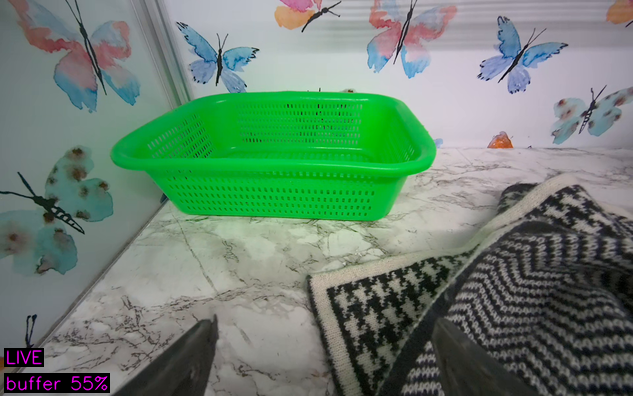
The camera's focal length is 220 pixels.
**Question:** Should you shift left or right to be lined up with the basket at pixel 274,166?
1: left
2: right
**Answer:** 1

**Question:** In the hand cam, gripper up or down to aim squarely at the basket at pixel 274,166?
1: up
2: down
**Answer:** 1

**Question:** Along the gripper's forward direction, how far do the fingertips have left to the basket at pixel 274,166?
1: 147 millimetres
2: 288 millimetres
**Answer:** 1

